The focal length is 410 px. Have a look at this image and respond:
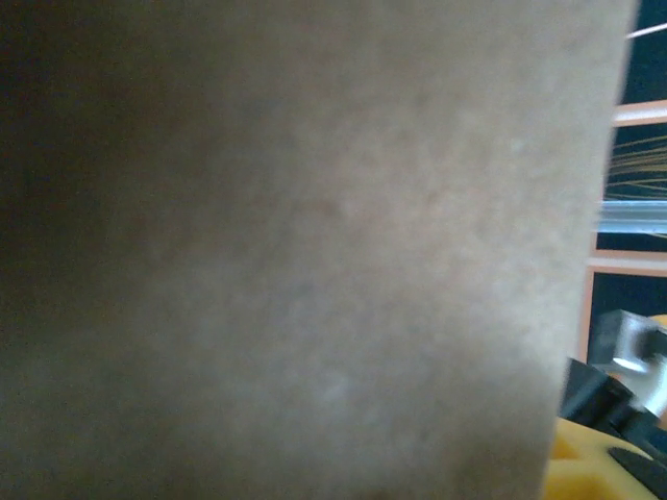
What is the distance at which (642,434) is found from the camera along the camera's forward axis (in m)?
0.242

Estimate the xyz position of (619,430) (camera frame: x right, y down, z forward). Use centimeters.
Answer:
(17.3, 10.7, 24.5)

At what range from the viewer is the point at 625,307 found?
681 millimetres

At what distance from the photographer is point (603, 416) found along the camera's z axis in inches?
9.75

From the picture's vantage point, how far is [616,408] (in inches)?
9.63

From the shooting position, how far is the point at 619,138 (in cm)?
57.1

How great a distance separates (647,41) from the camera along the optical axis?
432 mm

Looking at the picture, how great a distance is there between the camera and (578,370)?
249 millimetres

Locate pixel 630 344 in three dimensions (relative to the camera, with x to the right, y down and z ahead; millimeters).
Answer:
(208, 64, 284)

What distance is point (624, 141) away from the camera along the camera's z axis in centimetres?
57.3

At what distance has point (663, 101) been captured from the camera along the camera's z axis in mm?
498
